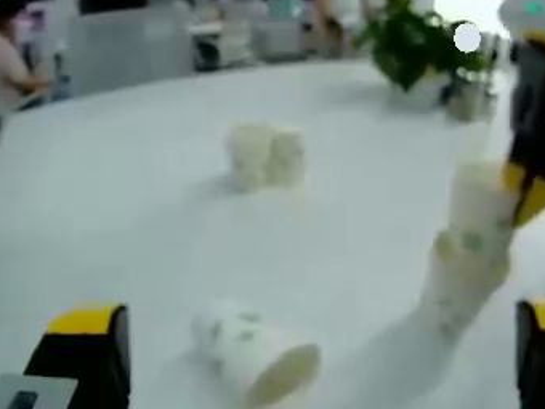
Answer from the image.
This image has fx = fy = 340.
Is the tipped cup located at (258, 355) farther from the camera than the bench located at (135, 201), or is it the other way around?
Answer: the bench
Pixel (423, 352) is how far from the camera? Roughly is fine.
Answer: 27 cm
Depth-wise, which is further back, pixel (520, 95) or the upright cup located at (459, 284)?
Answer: the upright cup located at (459, 284)
